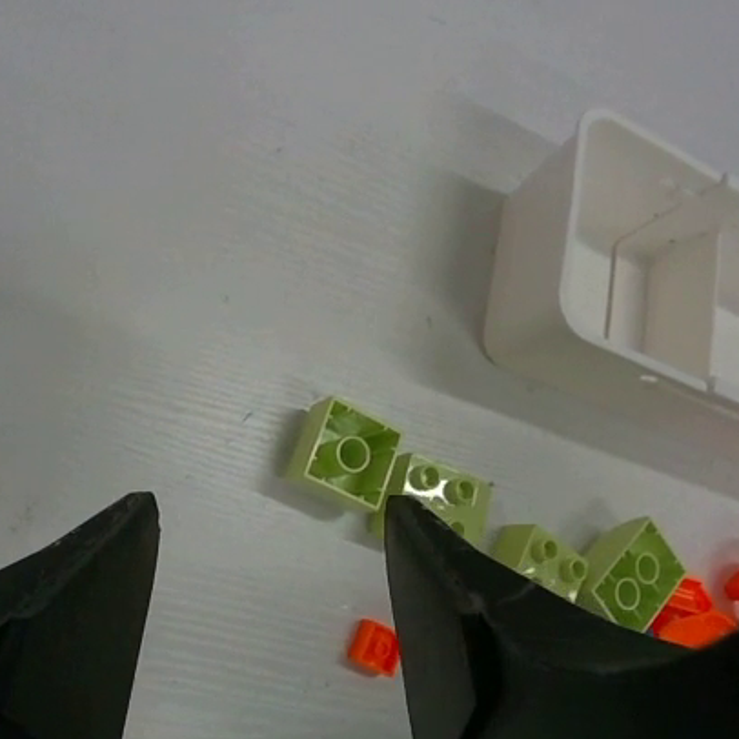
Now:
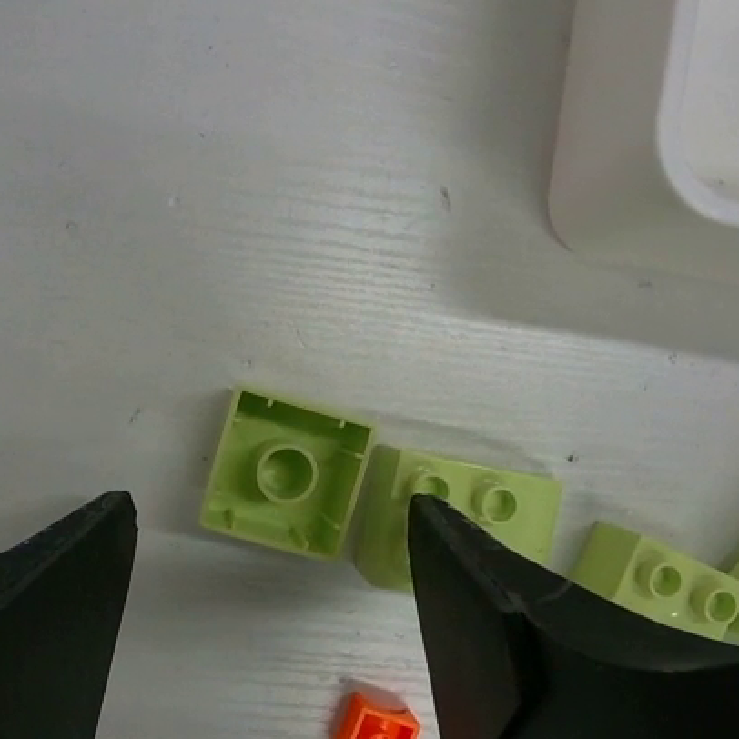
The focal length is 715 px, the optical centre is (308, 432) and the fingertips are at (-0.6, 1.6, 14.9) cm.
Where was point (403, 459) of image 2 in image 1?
[412, 458]
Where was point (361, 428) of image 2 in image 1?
[395, 433]
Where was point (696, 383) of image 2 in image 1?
[556, 449]
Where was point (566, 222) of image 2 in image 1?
[494, 346]
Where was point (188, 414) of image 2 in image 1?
[282, 418]
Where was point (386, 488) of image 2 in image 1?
[402, 476]
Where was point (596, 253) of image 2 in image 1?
[509, 365]
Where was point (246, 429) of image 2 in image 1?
[334, 423]
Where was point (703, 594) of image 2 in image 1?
[567, 563]
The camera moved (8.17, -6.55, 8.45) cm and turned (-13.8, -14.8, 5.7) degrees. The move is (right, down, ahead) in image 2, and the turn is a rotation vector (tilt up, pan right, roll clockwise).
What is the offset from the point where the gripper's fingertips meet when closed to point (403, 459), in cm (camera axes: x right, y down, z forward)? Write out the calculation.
In image 1: (412, 458)
Lens distortion: small
With the camera's turn undone = (412, 458) rotated by (13.8, 14.8, -5.7) degrees = (611, 257)
Shift in x = 611 - 403 = 208 px
Pixels from centre = 611 - 308 = 303 px
Depth = (focal length × move right - pixels from centre × move ahead) / shift = (715 × 8.17 - 303 × 8.45) / 208 = (5841.55 - 2560.35) / 208 = 3281.2 / 208 = 15.8 cm
Right of the camera = (x - centre x) × depth / focal length = (403 - 308) × 15.8 / 715 = 2.1 cm
Down from the camera = (y - centre y) × depth / focal length = (459 - 432) × 15.8 / 715 = 0.6 cm
Offset = (right, down, depth) - fingertips = (2.1, 0.6, 15.8) - (-0.6, 1.6, 14.9) = (2.7, -1.0, 0.9) cm
Between the fingers? maybe
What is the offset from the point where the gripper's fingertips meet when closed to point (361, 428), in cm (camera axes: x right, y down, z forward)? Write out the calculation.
In image 1: (395, 433)
Lens distortion: small
With the camera's turn undone = (395, 433) rotated by (13.8, 14.8, -5.7) degrees = (590, 231)
Shift in x = 590 - 361 = 229 px
Pixels from centre = 590 - 308 = 282 px
Depth = (focal length × move right - pixels from centre × move ahead) / shift = (715 × 8.17 - 282 × 8.45) / 229 = (5841.55 - 2382.9) / 229 = 3458.65 / 229 = 15.1 cm
Right of the camera = (x - centre x) × depth / focal length = (361 - 308) × 15.1 / 715 = 1.1 cm
Down from the camera = (y - centre y) × depth / focal length = (428 - 432) × 15.1 / 715 = -0.1 cm
Offset = (right, down, depth) - fingertips = (1.1, -0.1, 15.1) - (-0.6, 1.6, 14.9) = (1.7, -1.7, 0.2) cm
Between the fingers? maybe
